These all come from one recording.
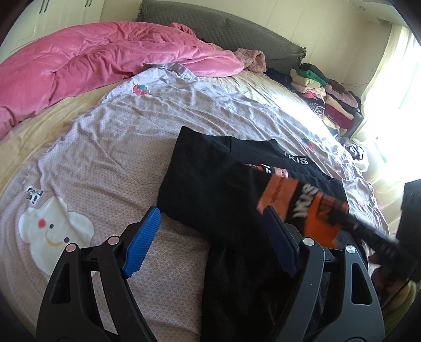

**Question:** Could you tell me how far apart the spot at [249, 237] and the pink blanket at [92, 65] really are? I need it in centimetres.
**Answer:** 67.6 cm.

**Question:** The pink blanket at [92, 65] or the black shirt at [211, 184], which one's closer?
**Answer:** The black shirt.

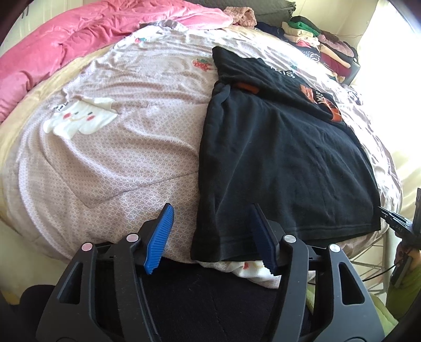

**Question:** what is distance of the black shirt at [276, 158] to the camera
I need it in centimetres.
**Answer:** 18.7 cm.

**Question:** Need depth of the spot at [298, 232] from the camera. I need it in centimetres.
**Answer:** 15.4 cm.

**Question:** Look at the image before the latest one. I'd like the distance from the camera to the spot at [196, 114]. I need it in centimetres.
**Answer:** 38.3 cm.

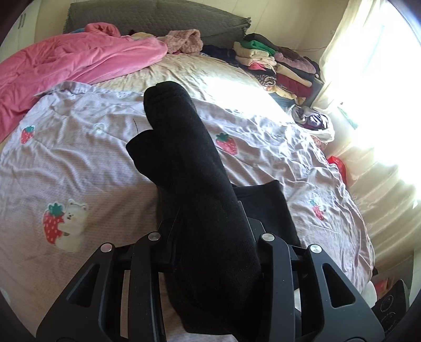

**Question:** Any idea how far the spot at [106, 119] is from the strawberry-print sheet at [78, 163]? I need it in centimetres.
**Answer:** 13.4 cm.

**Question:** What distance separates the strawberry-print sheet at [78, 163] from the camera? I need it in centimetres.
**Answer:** 23.5 cm.

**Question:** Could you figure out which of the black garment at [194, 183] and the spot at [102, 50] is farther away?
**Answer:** The spot at [102, 50].

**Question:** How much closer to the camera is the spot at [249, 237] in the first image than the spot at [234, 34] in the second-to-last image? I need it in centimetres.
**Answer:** 57.0 cm.

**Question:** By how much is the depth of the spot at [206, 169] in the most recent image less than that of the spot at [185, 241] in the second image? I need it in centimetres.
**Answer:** 2.9 cm.

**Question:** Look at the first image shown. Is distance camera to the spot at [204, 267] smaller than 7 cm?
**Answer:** No.

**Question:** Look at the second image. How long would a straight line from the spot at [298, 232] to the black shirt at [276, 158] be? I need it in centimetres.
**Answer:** 9.3 cm.

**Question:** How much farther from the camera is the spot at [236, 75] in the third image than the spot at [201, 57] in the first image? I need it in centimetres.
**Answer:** 37.5 cm.

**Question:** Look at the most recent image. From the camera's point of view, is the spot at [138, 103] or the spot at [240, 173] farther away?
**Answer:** The spot at [138, 103].

